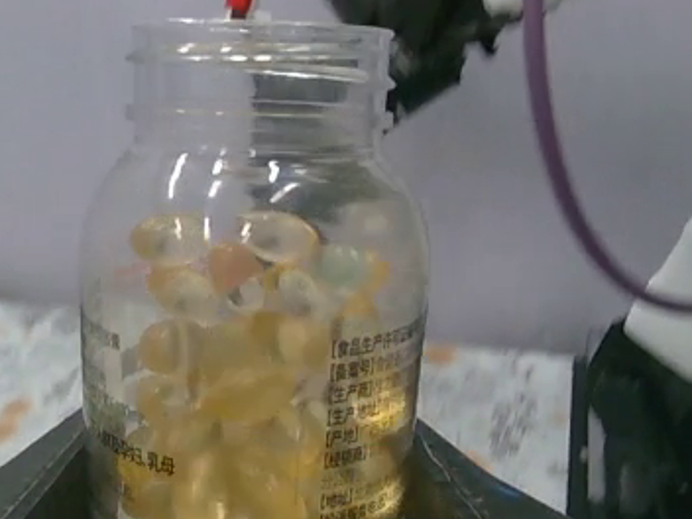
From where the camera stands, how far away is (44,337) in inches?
31.67

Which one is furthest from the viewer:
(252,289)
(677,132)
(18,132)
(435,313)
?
(18,132)

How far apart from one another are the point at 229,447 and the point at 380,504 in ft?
0.081

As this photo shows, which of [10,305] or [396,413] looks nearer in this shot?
[396,413]

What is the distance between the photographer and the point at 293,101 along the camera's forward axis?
97mm

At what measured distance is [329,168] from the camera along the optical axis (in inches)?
3.94

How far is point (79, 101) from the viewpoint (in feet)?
2.697

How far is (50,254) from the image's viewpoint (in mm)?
901

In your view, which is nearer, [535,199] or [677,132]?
[677,132]

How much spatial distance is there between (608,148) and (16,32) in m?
0.606

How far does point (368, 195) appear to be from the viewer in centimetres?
10.3

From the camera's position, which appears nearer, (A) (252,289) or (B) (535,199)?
(A) (252,289)

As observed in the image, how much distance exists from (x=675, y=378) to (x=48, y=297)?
73.3 cm

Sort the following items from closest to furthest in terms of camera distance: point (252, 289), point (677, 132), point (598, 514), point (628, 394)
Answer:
1. point (252, 289)
2. point (628, 394)
3. point (598, 514)
4. point (677, 132)

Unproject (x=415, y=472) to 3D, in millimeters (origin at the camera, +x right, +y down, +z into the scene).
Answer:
(10, 32, 114)

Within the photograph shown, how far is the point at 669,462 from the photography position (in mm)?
457

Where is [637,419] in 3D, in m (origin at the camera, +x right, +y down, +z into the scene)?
(0.166, 0.093, 0.456)

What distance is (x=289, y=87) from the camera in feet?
0.315

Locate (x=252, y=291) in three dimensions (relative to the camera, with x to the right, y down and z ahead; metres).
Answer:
(-0.012, 0.004, 0.095)

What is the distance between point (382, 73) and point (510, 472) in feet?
1.696

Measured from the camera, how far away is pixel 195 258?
9.5 cm

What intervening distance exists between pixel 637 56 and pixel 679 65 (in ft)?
0.108
